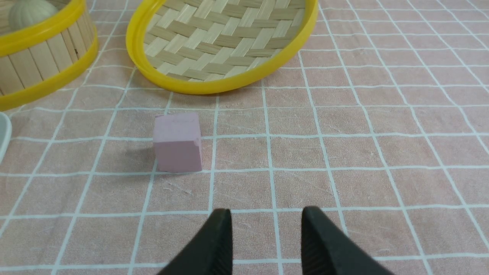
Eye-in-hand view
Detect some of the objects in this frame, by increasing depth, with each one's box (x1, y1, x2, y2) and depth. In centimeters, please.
- purple cube: [153, 113, 202, 173], 26.1 cm
- white bowl: [0, 112, 12, 164], 28.0 cm
- yellow wooden basket: [0, 0, 98, 111], 33.7 cm
- yellow wooden basket: [126, 0, 318, 94], 40.6 cm

